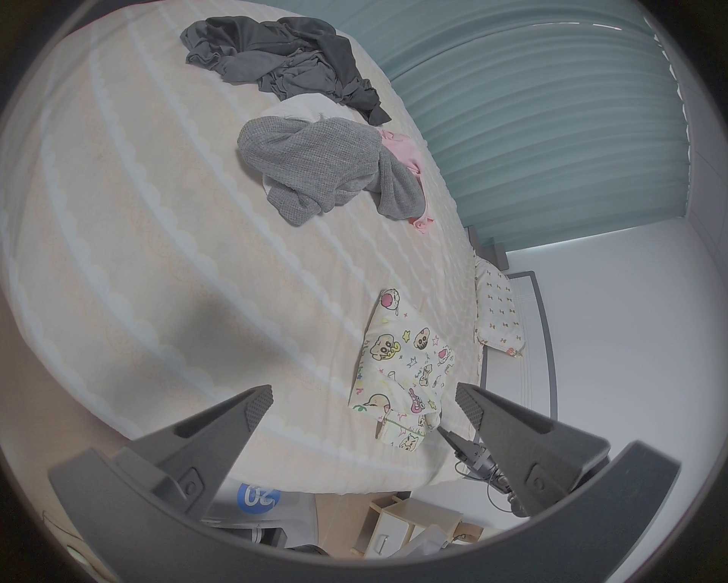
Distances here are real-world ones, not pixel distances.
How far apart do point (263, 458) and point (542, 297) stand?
1722 mm

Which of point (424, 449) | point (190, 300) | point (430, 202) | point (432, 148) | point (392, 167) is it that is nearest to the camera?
point (190, 300)

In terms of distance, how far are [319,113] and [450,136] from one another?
130.3cm

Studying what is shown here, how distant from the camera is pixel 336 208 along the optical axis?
0.297 metres

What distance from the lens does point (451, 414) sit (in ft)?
1.823

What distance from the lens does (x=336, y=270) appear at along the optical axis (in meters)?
0.273

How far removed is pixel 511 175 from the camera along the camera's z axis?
1.065 m

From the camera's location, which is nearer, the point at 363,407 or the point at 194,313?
the point at 194,313

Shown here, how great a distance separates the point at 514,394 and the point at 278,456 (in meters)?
1.250

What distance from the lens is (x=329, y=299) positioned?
0.255m

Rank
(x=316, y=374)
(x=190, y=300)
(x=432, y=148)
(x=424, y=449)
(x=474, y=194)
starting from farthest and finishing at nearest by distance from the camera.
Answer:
1. (x=474, y=194)
2. (x=432, y=148)
3. (x=424, y=449)
4. (x=316, y=374)
5. (x=190, y=300)

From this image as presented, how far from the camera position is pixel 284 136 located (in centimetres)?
16.8

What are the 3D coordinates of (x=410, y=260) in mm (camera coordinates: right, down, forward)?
(112, -75, 457)

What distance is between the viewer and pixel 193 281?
135 millimetres

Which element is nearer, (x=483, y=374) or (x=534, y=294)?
(x=483, y=374)

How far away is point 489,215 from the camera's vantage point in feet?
4.692

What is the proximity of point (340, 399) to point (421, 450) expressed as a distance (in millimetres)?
329

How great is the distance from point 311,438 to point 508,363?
1.273 metres

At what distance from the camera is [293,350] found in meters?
0.202

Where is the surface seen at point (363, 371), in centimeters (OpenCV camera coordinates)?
(-0.1, 10.8, 25.7)

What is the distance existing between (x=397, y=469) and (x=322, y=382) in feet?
0.939

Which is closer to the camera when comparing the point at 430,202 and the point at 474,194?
the point at 430,202

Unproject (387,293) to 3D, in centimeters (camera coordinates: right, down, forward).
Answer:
(3.9, 0.3, 32.5)
